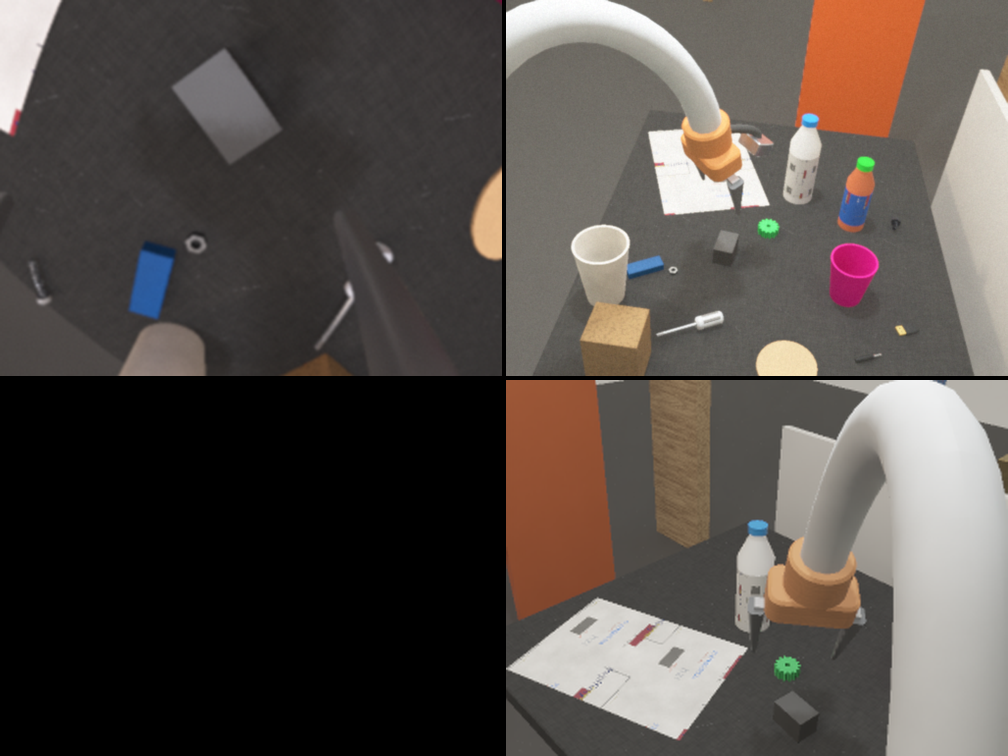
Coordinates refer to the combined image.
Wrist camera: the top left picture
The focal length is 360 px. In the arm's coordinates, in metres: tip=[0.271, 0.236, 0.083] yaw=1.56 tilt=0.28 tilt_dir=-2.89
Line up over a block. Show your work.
Block: pixel (227, 106)
Spot straight below the gripper: (202, 124)
Offset right in the image ~ 0.013 m
Offset up in the image ~ 0.010 m
Image right, in the arm's axes = (cos(yaw), sin(yaw)) = (cos(1.56), sin(1.56)) = (0.011, 1.000)
Image up, in the arm's axes = (-sin(yaw), cos(yaw)) = (-1.000, 0.011)
Move = offset right * image right + offset up * image up = 0.013 * (0.011, 1.000) + 0.010 * (-1.000, 0.011) = (-0.010, 0.013) m
Goal = tip + move = (0.271, 0.236) + (-0.010, 0.013) = (0.261, 0.249) m
Length of the move = sqrt((-0.010)**2 + 0.013**2) = 0.016 m
Lined up already (within 0.02 m)? 0.016 < 0.02, so yes
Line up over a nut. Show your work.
Nut: pixel (196, 247)
Spot straight below the gripper: (202, 124)
Offset right in the image ~ -0.003 m
Offset up in the image ~ -0.095 m
Image right, in the arm's axes = (cos(yaw), sin(yaw)) = (cos(1.56), sin(1.56)) = (0.011, 1.000)
Image up, in the arm's axes = (-sin(yaw), cos(yaw)) = (-1.000, 0.011)
Move = offset right * image right + offset up * image up = -0.003 * (0.011, 1.000) + (-0.095) * (-1.000, 0.011) = (0.095, -0.004) m
Goal = tip + move = (0.271, 0.236) + (0.095, -0.004) = (0.366, 0.232) m
Length of the move = sqrt(0.095**2 + (-0.004)**2) = 0.095 m
Lined up already (within 0.02 m)? 0.095 >= 0.02, so no
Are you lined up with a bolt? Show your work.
Bolt: pixel (44, 292)
Spot straight below the gripper: (202, 124)
Offset right in the image ~ -0.132 m
Offset up in the image ~ -0.156 m
Image right, in the arm's axes = (cos(yaw), sin(yaw)) = (cos(1.56), sin(1.56)) = (0.011, 1.000)
Image up, in the arm's axes = (-sin(yaw), cos(yaw)) = (-1.000, 0.011)
Move = offset right * image right + offset up * image up = -0.132 * (0.011, 1.000) + (-0.156) * (-1.000, 0.011) = (0.155, -0.134) m
Goal = tip + move = (0.271, 0.236) + (0.155, -0.134) = (0.426, 0.102) m
Length of the move = sqrt(0.155**2 + (-0.134)**2) = 0.205 m
Lined up (within 0.02 m)? 0.205 >= 0.02, so no
